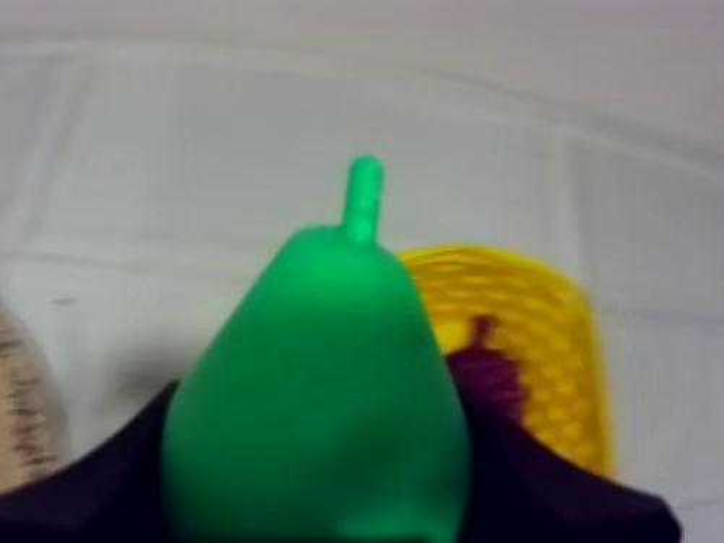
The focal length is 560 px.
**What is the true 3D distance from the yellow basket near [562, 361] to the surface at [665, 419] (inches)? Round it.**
I'd say 7 inches.

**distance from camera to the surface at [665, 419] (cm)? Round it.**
Roughly 43 centimeters from the viewpoint.

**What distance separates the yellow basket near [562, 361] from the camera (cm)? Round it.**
About 35 centimeters.

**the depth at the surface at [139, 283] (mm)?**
About 372 millimeters from the camera.

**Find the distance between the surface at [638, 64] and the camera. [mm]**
Maybe 473 millimeters.

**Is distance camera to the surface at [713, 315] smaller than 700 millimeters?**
Yes.

